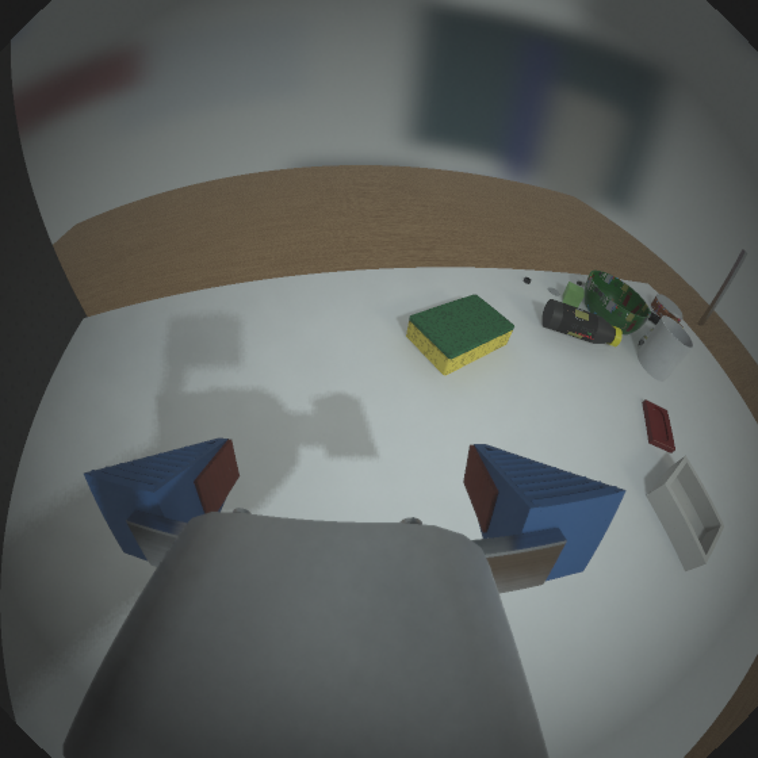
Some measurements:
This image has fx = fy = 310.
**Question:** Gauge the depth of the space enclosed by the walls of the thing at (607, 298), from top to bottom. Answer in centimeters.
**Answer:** 4.5

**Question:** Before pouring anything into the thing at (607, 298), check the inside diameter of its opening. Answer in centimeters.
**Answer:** 13.0

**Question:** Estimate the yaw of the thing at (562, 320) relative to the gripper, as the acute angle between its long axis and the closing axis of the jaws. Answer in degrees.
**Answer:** 14

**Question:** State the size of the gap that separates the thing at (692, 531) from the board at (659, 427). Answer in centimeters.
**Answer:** 2.5

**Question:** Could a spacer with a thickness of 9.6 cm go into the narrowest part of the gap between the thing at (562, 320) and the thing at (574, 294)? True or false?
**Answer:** false

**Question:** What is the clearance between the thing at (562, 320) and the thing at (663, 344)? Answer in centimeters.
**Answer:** 6.3

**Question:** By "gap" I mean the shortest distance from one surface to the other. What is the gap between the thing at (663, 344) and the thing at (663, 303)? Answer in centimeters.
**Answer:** 16.5

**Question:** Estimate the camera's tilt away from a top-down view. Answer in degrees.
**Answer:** 40

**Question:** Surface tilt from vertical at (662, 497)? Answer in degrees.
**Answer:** 1

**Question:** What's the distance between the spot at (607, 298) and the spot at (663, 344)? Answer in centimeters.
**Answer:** 12.1

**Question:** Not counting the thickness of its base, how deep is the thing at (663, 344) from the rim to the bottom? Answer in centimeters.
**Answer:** 7.3

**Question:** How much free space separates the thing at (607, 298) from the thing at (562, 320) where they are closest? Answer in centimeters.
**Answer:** 3.3

